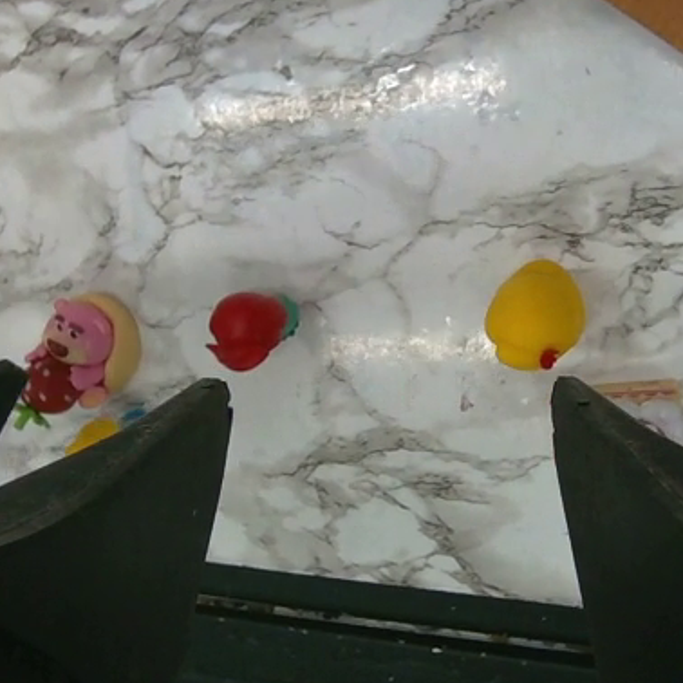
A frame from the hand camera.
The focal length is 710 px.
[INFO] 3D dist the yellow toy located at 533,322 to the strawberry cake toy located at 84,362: 10 inches
